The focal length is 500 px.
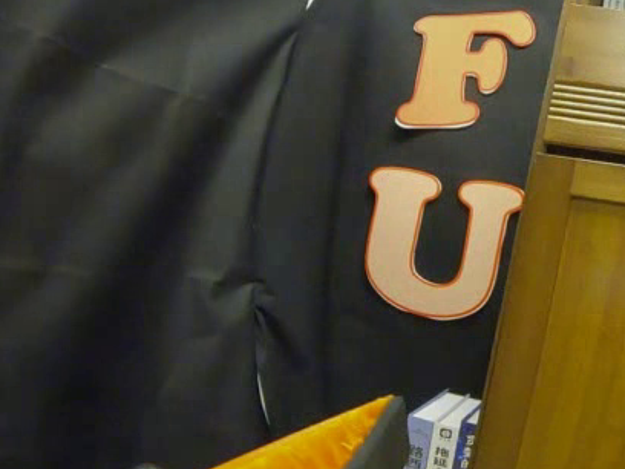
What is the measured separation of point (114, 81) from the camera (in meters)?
0.713

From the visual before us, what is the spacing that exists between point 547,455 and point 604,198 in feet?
0.786

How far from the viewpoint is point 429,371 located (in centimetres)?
91.7

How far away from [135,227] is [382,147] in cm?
51.2

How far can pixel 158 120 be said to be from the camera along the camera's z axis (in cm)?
80.7

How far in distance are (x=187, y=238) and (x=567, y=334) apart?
28.94 inches

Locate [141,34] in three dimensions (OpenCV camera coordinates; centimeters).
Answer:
(-31.9, -33.9, 73.2)

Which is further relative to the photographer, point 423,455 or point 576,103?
point 423,455

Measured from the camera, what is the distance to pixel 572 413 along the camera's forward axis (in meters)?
0.314

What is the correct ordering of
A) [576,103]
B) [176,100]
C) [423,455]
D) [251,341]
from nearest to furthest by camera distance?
[576,103] < [423,455] < [176,100] < [251,341]

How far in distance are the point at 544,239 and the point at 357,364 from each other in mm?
741

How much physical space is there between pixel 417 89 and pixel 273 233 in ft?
1.468

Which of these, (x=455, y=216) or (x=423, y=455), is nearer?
(x=423, y=455)

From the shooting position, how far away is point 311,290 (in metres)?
1.028

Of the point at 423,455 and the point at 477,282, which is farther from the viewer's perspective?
the point at 477,282

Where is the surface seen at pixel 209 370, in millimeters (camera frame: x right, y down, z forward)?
(-231, 304, 956)

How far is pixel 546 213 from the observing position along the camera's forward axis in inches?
12.88

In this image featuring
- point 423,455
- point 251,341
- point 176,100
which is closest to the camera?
point 423,455

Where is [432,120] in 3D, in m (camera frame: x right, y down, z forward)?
(0.227, -0.250, 0.902)

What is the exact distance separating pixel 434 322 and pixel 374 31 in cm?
70.7

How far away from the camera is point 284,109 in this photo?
1.046 metres

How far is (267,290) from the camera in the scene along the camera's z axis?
1.041m

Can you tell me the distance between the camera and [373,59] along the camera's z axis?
98.9cm
